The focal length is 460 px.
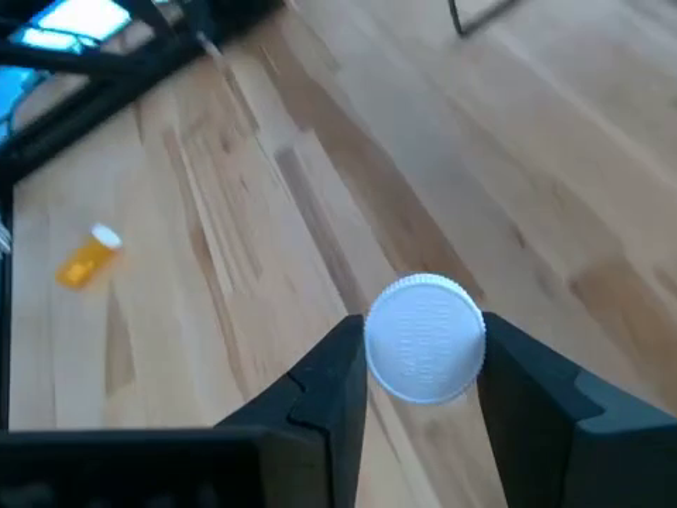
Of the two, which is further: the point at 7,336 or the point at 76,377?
the point at 7,336

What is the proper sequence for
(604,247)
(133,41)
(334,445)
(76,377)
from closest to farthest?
(334,445)
(604,247)
(76,377)
(133,41)

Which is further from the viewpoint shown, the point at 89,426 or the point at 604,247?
the point at 89,426

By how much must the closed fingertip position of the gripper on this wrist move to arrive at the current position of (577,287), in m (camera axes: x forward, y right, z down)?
(0.160, 0.127, 0.002)

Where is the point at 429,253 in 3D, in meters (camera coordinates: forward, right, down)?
(0.320, 0.065, -0.001)

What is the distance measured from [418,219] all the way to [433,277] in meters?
0.246

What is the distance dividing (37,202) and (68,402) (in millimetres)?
276

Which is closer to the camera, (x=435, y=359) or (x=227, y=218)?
(x=435, y=359)

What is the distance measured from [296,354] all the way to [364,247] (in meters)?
0.093

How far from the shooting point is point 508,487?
0.078 metres

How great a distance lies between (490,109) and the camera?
1.153 feet

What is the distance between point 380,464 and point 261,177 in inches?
10.48

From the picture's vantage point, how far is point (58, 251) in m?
0.502

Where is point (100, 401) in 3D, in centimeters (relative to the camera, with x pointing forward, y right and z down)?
(38.7, -19.2, 12.0)

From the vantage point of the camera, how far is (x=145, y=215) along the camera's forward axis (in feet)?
1.541

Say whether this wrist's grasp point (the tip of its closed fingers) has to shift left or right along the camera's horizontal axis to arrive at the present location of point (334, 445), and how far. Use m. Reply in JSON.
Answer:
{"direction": "left", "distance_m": 0.021}

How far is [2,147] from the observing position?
0.599 m

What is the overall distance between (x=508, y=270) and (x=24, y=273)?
49.3cm

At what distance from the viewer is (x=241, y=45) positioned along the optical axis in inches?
21.07

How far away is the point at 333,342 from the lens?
88 millimetres

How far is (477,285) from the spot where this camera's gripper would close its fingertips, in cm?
20.1

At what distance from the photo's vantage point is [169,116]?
0.531 metres

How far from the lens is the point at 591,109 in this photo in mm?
314

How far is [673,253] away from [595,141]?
9.5 centimetres

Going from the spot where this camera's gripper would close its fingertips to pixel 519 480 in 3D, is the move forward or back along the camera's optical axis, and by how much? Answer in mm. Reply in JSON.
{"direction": "back", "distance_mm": 33}

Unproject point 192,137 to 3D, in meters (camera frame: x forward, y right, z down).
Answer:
(0.495, -0.152, -0.123)

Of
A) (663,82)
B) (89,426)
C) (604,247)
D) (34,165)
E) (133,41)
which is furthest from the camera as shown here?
(133,41)
